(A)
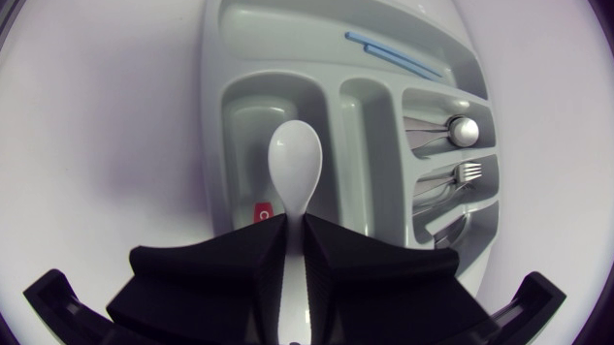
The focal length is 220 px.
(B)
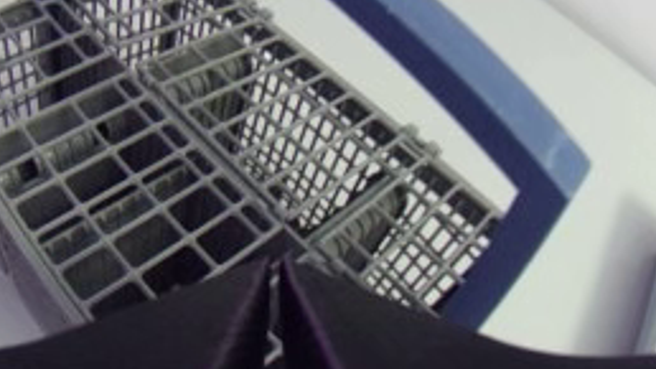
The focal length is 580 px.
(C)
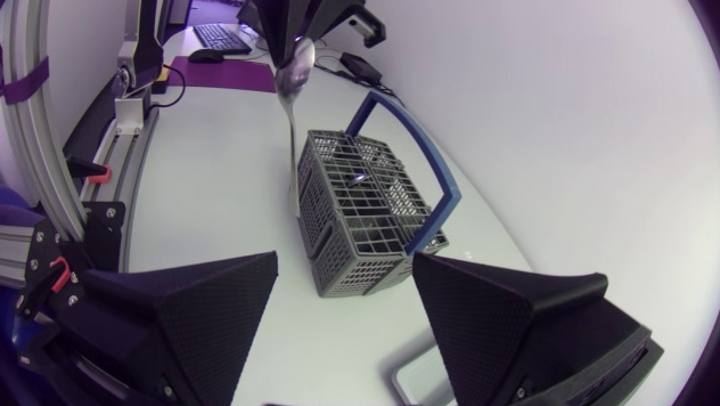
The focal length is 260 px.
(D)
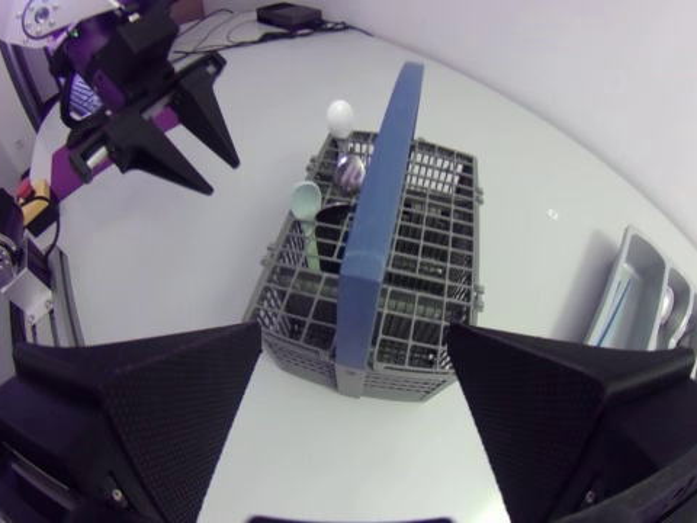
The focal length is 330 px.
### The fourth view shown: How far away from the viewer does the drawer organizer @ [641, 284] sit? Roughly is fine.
The depth is 0.34 meters.

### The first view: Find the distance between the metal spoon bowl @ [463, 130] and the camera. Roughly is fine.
Close to 0.23 meters.

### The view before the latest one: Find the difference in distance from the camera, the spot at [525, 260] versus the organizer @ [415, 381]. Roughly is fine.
It's 0.35 meters deeper.

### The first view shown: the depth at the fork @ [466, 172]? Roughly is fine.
Its depth is about 0.24 meters.

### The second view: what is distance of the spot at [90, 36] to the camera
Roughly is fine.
It's about 0.22 meters away.

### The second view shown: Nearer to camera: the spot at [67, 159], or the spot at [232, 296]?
The spot at [232, 296] is nearer.

